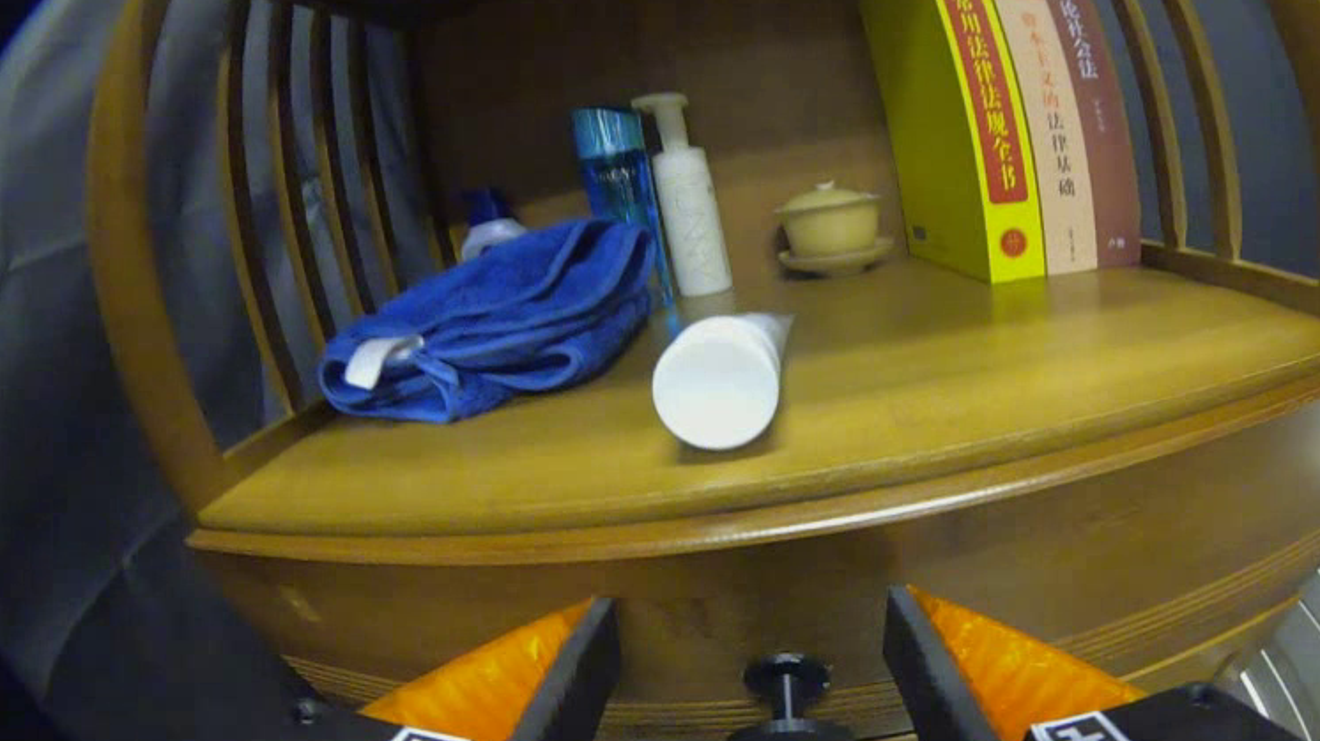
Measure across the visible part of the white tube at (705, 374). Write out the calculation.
Physical span ~ 3.8 cm
Edges: (654, 366), (778, 387)
Apparent span = sqrt((778 - 654)**2 + (387 - 366)**2) = 126 px
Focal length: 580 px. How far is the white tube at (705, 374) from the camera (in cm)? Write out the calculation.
Depth = focal length * physical span / apparent span = 580 * 3.8 / 126 = 17.5 cm
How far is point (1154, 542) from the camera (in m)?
0.151
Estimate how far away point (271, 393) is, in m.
0.269
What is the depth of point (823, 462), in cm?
16.6
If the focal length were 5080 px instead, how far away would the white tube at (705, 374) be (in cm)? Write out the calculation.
Depth = focal length * physical span / apparent span = 5080 * 3.8 / 126 = 153.2 cm
